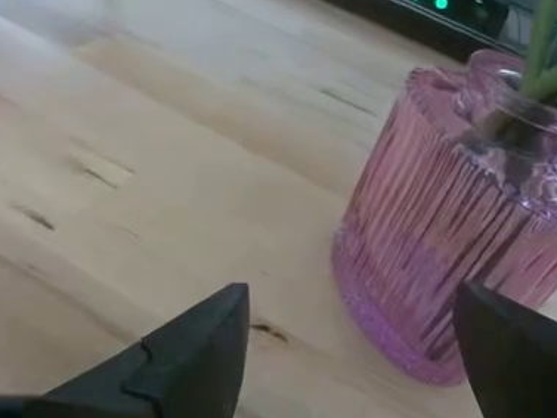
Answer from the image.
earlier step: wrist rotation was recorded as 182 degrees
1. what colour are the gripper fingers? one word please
black
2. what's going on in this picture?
a gripper's two dark fingers are reaching toward a shiny pink, ribbed vase with green stems in it, standing on a light wooden surface.
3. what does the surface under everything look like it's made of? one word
wood
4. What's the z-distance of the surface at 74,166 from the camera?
169 millimeters
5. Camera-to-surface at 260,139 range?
210 millimeters
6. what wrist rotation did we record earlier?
182 degrees
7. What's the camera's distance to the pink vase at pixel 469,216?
109 millimeters
